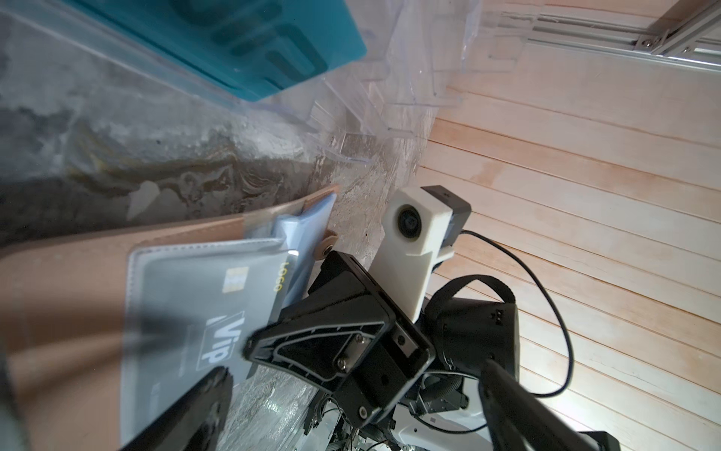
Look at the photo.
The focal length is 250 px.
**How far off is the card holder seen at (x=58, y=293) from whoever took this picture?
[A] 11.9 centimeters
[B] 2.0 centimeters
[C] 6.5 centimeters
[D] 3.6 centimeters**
[C]

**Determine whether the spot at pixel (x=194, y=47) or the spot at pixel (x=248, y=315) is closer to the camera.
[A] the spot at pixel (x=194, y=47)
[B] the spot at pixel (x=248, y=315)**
[A]

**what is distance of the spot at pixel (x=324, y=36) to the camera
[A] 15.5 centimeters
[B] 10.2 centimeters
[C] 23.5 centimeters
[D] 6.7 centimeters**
[D]

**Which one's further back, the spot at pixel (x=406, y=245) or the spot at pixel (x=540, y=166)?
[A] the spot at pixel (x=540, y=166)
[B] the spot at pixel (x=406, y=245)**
[A]

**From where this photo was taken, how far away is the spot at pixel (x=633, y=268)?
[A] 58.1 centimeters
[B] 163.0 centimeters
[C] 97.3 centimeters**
[A]

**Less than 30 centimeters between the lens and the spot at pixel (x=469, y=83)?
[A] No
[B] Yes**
[A]

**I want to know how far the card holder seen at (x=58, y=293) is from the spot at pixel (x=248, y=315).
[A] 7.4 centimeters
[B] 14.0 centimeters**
[A]

